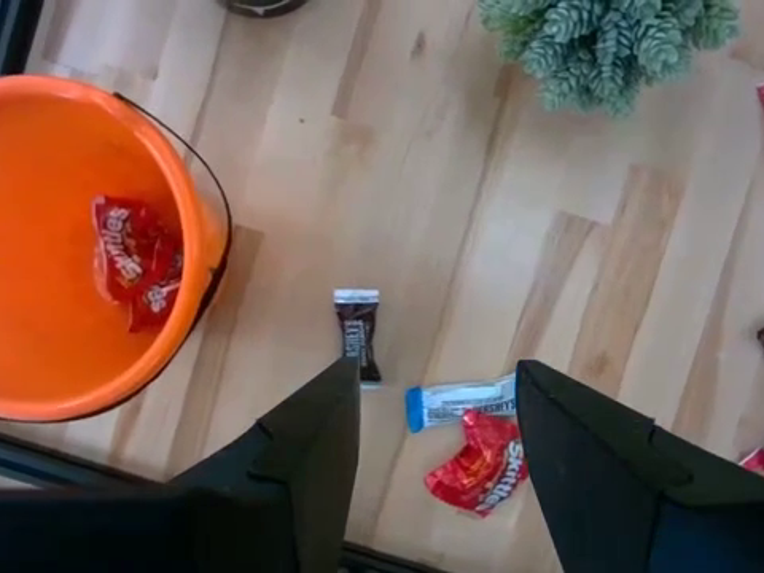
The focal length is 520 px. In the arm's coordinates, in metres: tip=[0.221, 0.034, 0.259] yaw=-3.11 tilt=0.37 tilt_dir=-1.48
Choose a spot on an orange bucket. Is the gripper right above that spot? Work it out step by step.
Orange bucket: at (11, 339)
Where the gripper would land: (417, 325)
Error right in the image ≈ -0.231 m
Error up in the image ≈ -0.004 m
Image right, in the arm's axes = (cos(yaw), sin(yaw)) = (cos(-3.11), sin(-3.11)) = (-1.000, -0.032)
Image up, in the arm's axes = (-sin(yaw), cos(yaw)) = (0.032, -1.000)
Move = error right · image right + error up · image up = -0.231 · (-1.000, -0.032) + (-0.004) · (0.032, -1.000) = (0.231, 0.011) m
Goal = tip + move = (0.221, 0.034) + (0.231, 0.011) = (0.452, 0.045) m
Distance to move = √(0.231² + 0.011²) = 0.231 m
Lined up (within 0.02 m)? 0.231 ≥ 0.02, so no
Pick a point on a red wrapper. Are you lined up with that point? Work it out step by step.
Red wrapper: at (475, 483)
Where the gripper would land: (417, 325)
Error right in the image ≈ 0.040 m
Error up in the image ≈ -0.110 m
Image right, in the arm's axes = (cos(yaw), sin(yaw)) = (cos(-3.11), sin(-3.11)) = (-1.000, -0.032)
Image up, in the arm's axes = (-sin(yaw), cos(yaw)) = (0.032, -1.000)
Move = error right · image right + error up · image up = 0.040 · (-1.000, -0.032) + (-0.110) · (0.032, -1.000) = (-0.044, 0.109) m
Goal = tip + move = (0.221, 0.034) + (-0.044, 0.109) = (0.177, 0.143) m
Distance to move = √((-0.044)² + 0.109²) = 0.118 m
Lined up (within 0.02 m)? 0.118 ≥ 0.02, so no
